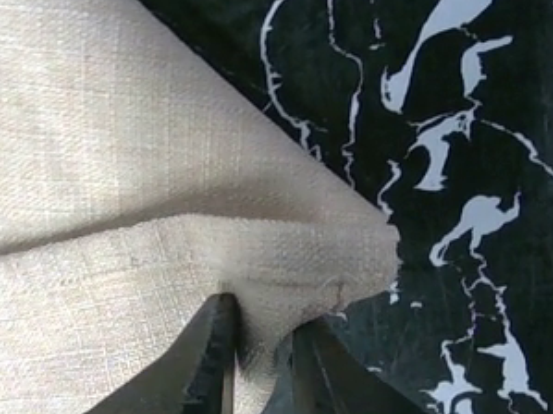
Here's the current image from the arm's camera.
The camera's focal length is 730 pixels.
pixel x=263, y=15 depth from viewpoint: 15 centimetres
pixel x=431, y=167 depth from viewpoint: 16 centimetres
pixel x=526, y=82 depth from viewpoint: 15 centimetres
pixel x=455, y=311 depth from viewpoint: 17 centimetres
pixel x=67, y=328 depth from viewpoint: 17 centimetres
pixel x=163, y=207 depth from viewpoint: 15 centimetres
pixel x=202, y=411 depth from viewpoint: 9 centimetres
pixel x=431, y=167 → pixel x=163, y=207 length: 6 centimetres
